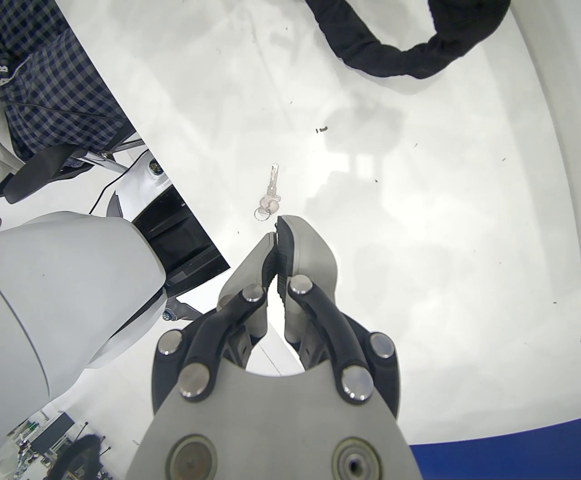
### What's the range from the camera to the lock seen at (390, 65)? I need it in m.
0.174

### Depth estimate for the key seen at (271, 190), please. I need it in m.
0.268

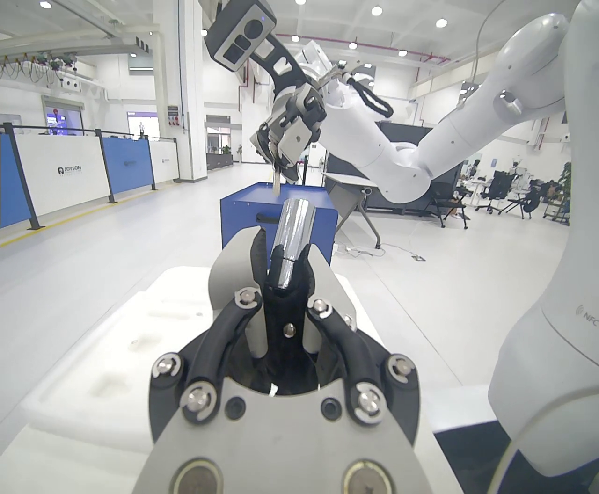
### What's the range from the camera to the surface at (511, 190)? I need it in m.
4.883

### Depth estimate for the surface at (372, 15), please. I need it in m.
4.399

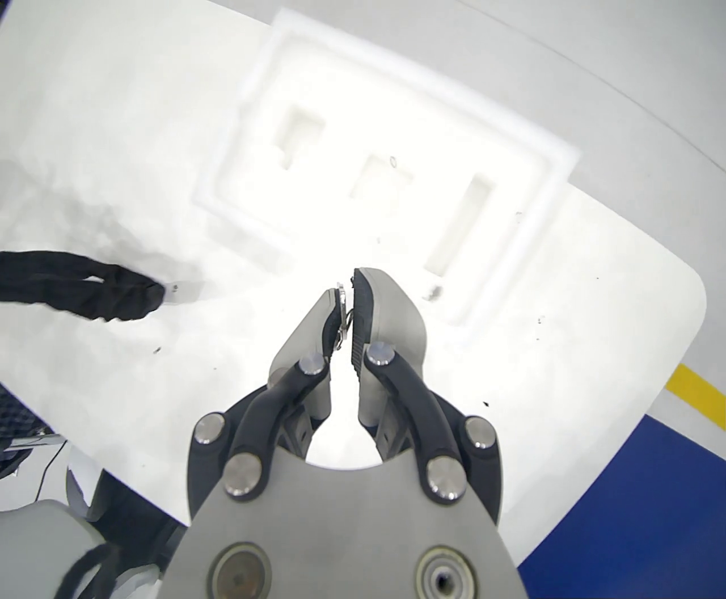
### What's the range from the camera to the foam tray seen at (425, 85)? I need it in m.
0.234

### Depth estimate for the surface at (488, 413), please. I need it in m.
0.295

